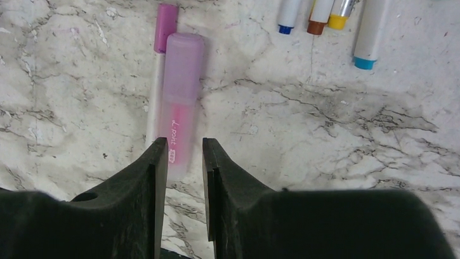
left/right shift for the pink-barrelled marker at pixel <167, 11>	12 mm to the left
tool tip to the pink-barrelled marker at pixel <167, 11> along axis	75 mm
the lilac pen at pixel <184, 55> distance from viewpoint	172 mm
